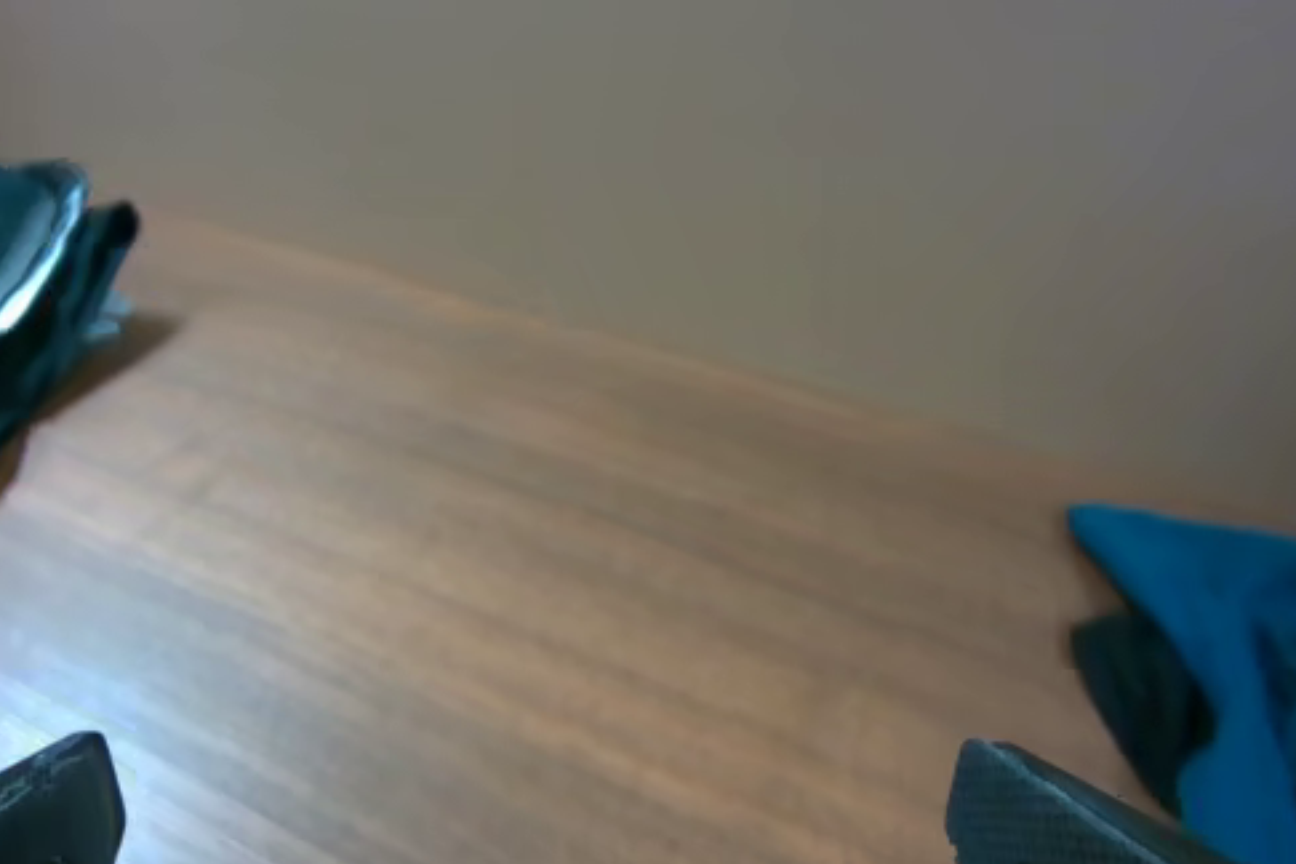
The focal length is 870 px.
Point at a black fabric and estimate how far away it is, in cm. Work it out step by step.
Pixel: (1145, 694)
Edges: (1111, 730), (1192, 678)
Apparent size = sqrt((1192 - 1111)^2 + (730 - 678)^2) = 96 px
Physical size: about 4.4 cm
Distance = focal length * physical size / apparent size = 870 * 4.4 / 96 = 39.9 cm
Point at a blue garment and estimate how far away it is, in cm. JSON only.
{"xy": [1284, 612], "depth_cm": 42.6}
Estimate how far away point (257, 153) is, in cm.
74.1
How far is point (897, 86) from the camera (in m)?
0.515
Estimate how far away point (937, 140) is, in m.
0.521
